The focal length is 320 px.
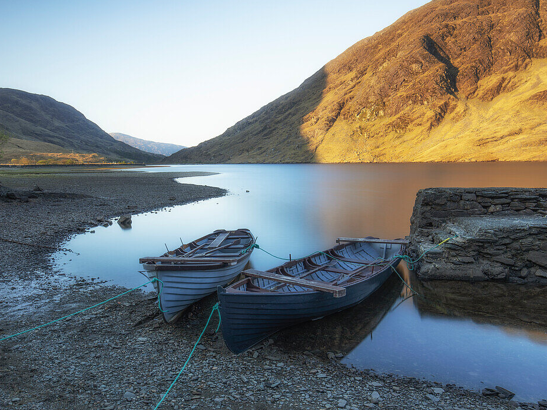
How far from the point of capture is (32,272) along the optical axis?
11290 millimetres

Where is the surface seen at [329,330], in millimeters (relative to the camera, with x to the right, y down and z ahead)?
(1389, 3163, 8222)

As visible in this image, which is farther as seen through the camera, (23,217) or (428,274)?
(23,217)

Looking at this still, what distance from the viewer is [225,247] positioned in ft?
42.0

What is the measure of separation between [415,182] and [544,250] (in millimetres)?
43103

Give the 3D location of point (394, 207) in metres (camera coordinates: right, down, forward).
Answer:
(11.31, 0.28, 31.17)

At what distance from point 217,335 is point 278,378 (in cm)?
207

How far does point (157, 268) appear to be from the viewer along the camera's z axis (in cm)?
767

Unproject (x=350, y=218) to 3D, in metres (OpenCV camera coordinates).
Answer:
(6.26, 1.12, 27.05)

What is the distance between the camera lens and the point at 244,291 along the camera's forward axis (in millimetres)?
7101

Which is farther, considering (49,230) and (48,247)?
(49,230)

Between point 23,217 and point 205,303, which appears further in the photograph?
point 23,217

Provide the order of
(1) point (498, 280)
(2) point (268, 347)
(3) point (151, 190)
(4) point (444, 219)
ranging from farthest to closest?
(3) point (151, 190) → (4) point (444, 219) → (1) point (498, 280) → (2) point (268, 347)

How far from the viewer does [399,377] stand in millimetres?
6605

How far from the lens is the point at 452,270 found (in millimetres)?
11833

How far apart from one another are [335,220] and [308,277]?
16688 mm

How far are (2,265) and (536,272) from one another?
18801mm

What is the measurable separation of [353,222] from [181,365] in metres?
20.8

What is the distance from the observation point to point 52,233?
1632 centimetres

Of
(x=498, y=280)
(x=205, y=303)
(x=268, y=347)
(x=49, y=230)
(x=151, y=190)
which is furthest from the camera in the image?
(x=151, y=190)

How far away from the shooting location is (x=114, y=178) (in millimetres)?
56426

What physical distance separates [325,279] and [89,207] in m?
21.3

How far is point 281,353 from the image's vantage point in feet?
23.4
